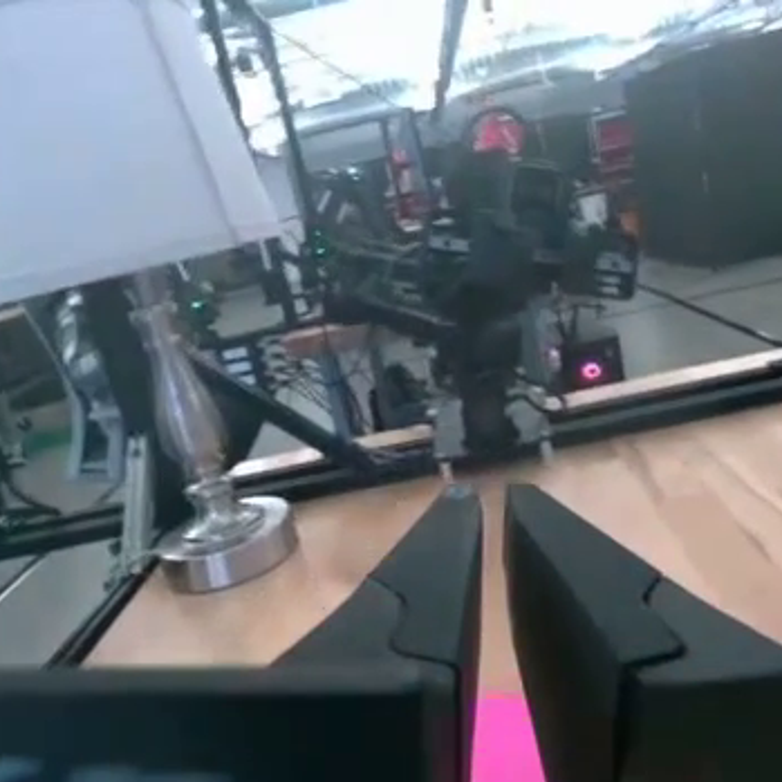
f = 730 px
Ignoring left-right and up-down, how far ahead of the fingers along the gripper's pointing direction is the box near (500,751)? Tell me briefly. Around 0.186 metres to go.
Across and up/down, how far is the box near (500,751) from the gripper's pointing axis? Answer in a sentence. It's 0.024 metres right and 0.240 metres down in the gripper's frame.
